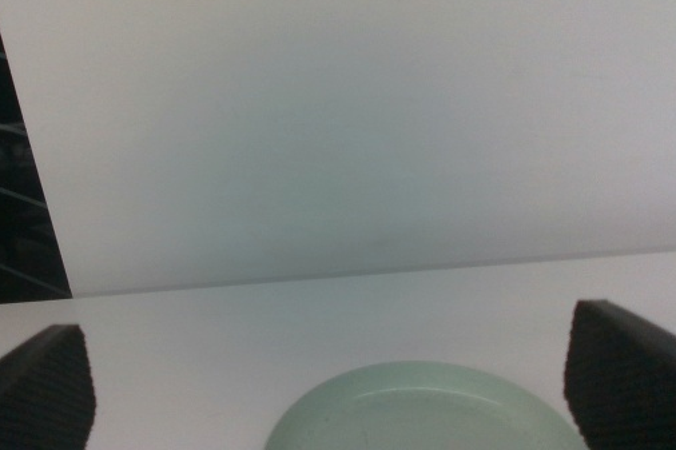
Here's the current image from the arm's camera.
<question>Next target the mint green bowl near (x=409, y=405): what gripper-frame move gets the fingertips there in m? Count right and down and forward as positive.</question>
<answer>[0.066, 0.202, 0.229]</answer>
